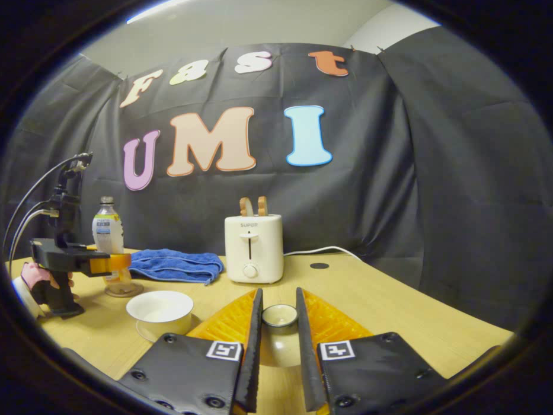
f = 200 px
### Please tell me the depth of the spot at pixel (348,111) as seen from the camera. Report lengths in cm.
72.3 centimeters.

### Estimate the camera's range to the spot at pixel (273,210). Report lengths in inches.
The depth is 29.5 inches.

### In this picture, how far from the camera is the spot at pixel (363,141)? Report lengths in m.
I'd say 0.674 meters.

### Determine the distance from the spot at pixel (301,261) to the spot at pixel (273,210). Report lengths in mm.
Somewhere around 247 millimeters.

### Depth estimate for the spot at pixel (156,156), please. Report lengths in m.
Close to 0.738 meters.

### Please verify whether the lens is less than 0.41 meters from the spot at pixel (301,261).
no

